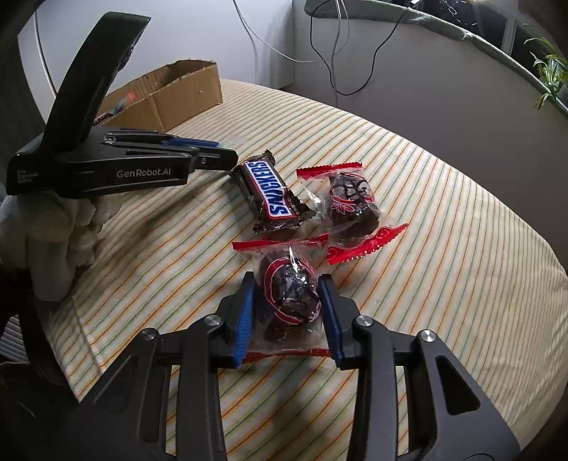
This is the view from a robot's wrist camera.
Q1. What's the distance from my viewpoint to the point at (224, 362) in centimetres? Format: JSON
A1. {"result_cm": 6.2}

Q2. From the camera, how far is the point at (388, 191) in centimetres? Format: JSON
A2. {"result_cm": 17.0}

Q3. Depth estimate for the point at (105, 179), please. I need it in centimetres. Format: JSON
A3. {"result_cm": 7.9}

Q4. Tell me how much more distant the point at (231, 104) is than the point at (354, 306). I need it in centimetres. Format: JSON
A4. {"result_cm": 18.3}

